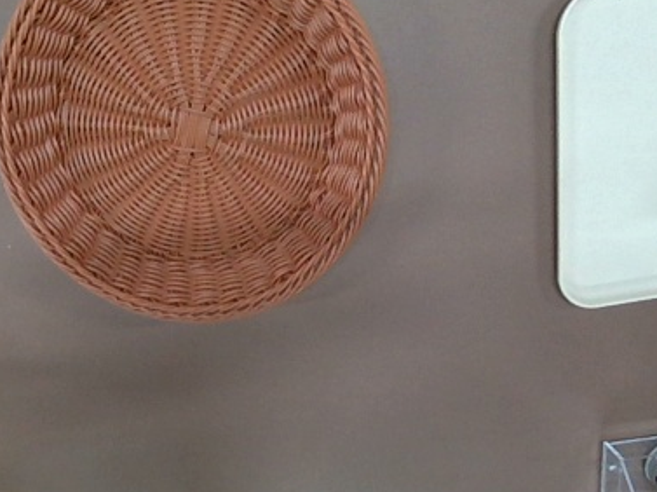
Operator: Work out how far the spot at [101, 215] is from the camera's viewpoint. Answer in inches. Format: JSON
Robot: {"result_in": 21.7}
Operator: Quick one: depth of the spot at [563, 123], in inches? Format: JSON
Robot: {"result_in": 23.1}
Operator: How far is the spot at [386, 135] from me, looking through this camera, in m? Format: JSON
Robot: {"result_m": 0.519}
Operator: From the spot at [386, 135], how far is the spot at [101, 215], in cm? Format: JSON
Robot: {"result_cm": 23.8}
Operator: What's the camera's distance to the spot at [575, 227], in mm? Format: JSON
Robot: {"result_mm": 614}
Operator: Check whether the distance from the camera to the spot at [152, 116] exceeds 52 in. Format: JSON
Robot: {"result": false}
